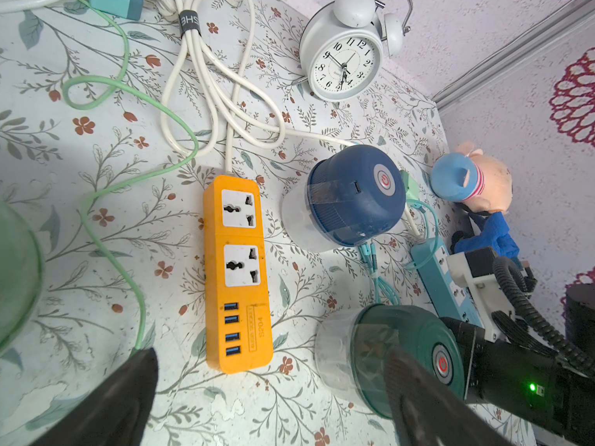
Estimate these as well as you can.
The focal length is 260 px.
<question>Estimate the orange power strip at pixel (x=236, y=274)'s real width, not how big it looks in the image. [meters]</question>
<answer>That'd be about 0.052 meters.</answer>
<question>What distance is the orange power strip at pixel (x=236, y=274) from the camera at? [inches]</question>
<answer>The camera is 8.7 inches from the orange power strip at pixel (x=236, y=274).</answer>
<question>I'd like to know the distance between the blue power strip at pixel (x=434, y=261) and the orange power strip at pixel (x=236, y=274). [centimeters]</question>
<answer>Around 31.6 centimeters, point to point.</answer>
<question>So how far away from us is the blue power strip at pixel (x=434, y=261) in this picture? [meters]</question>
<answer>Somewhere near 0.388 meters.</answer>
